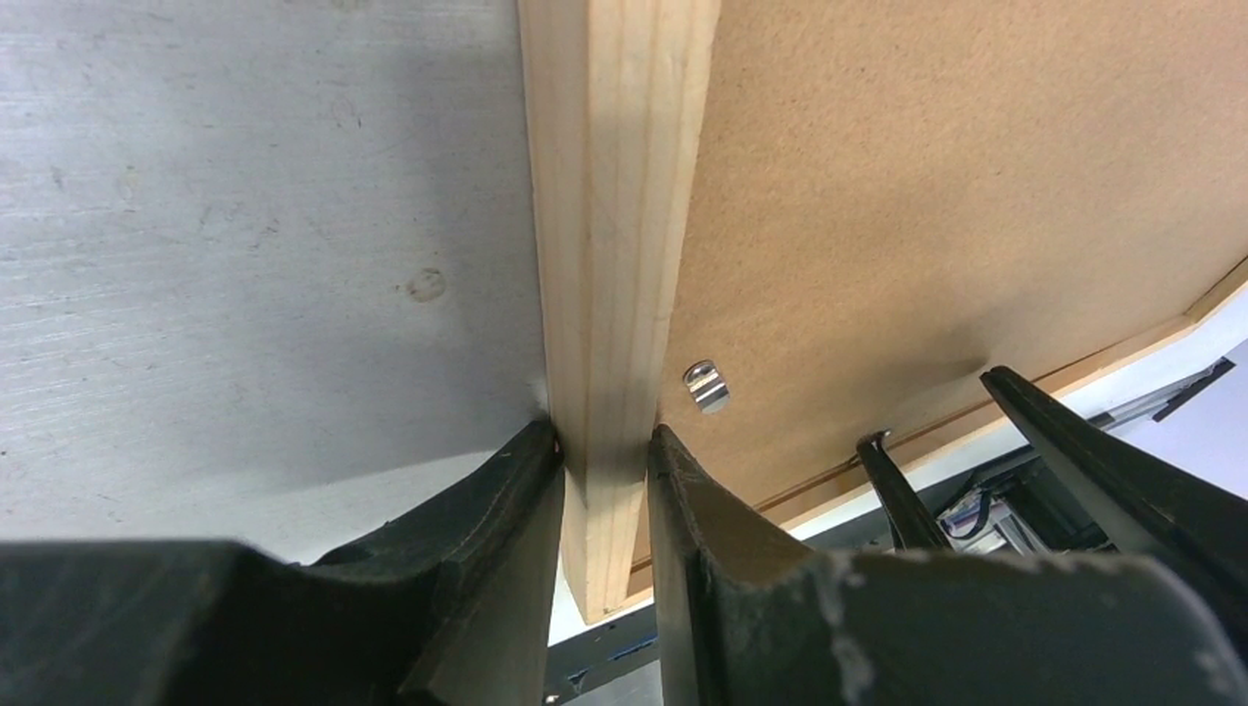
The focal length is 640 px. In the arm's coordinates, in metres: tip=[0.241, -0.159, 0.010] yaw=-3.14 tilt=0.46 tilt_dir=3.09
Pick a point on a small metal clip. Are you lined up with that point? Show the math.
Small metal clip: at (704, 381)
Where the gripper would land: (598, 433)
Error right in the image ≈ 0.026 m
Error up in the image ≈ 0.007 m
Image right, in the arm's axes = (cos(yaw), sin(yaw)) = (cos(-3.14), sin(-3.14)) = (-1.000, -0.002)
Image up, in the arm's axes = (-sin(yaw), cos(yaw)) = (0.002, -1.000)
Move = error right * image right + error up * image up = 0.026 * (-1.000, -0.002) + 0.007 * (0.002, -1.000) = (-0.026, -0.007) m
New position = tip + move = (0.241, -0.159) + (-0.026, -0.007) = (0.215, -0.166) m
Distance to move = sqrt((-0.026)^2 + (-0.007)^2) = 0.027 m
Lined up (within 0.02 m)? 0.027 >= 0.02, so no
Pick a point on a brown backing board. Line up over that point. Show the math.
Brown backing board: at (969, 212)
Where the gripper would land: (598, 433)
Error right in the image ≈ 0.096 m
Error up in the image ≈ 0.032 m
Image right, in the arm's axes = (cos(yaw), sin(yaw)) = (cos(-3.14), sin(-3.14)) = (-1.000, -0.002)
Image up, in the arm's axes = (-sin(yaw), cos(yaw)) = (0.002, -1.000)
Move = error right * image right + error up * image up = 0.096 * (-1.000, -0.002) + 0.032 * (0.002, -1.000) = (-0.096, -0.032) m
New position = tip + move = (0.241, -0.159) + (-0.096, -0.032) = (0.145, -0.191) m
Distance to move = sqrt((-0.096)^2 + (-0.032)^2) = 0.101 m
Lined up to begin with (within 0.02 m)? 0.101 >= 0.02, so no
